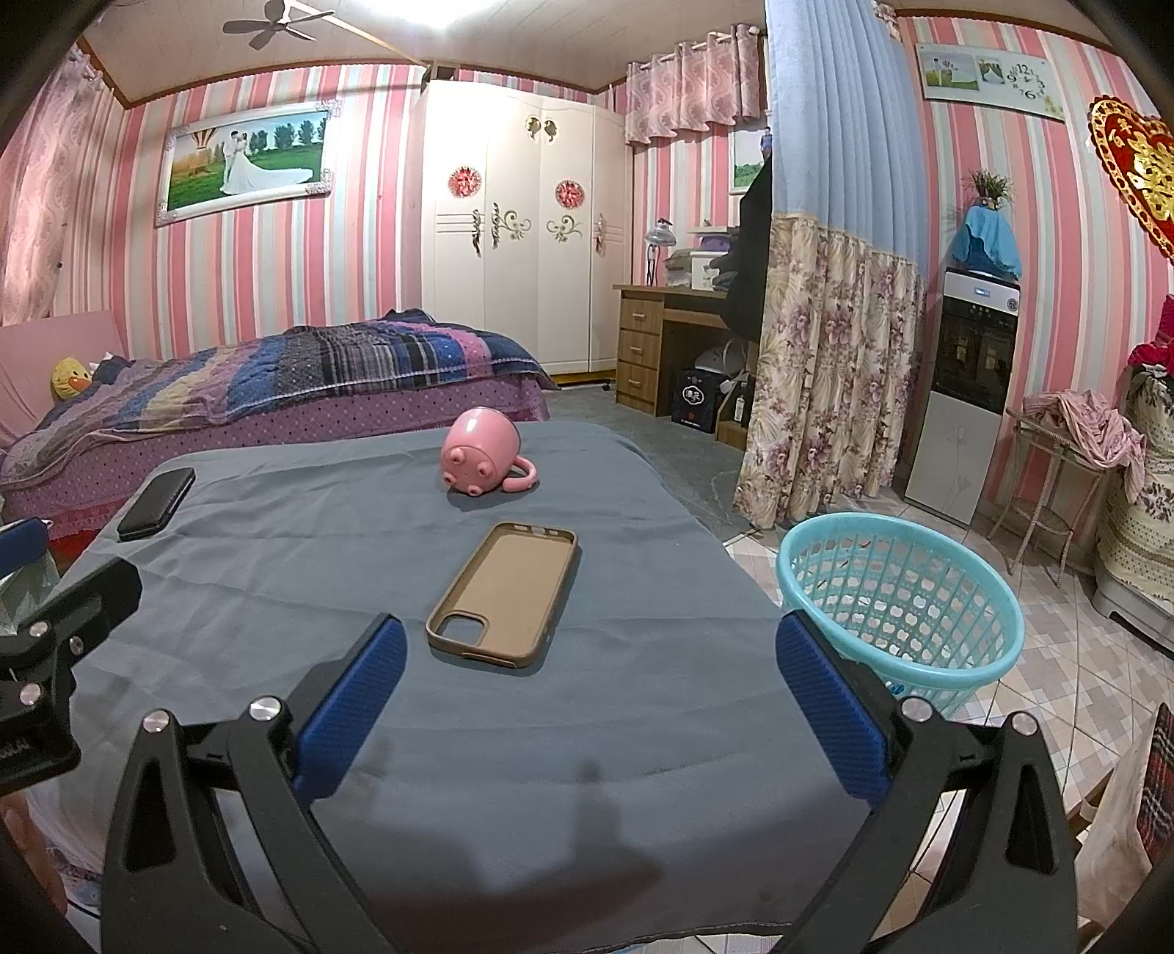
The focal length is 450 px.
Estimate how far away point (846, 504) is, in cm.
154.1
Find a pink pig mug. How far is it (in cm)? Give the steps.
Position in the image: (478, 455)
Edge pixels: (440, 456), (519, 447)
Size in pixels = sqrt((519 - 440)**2 + (456 - 447)**2) = 80 px
True size ~ 8.3 cm
Depth = focal length * true size / size in pixels = 450 * 8.3 / 80 = 46.7 cm
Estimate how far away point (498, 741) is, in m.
0.205
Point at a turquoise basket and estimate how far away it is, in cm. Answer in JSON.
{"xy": [899, 597], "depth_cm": 41.1}
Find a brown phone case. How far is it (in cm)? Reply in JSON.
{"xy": [507, 588], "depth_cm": 32.0}
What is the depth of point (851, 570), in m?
0.431
